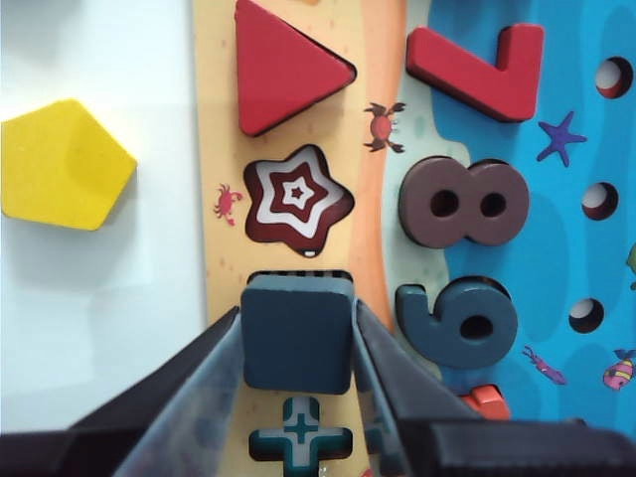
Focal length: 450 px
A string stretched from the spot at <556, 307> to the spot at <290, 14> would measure 5.0 inches.
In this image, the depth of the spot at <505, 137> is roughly 5.6 inches.
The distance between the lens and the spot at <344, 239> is 5.7 inches.
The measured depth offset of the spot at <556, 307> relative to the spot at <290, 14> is 0.9 inches.
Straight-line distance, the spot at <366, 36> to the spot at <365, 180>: 1.6 inches.
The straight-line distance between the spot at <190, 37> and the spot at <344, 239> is 3.0 inches.
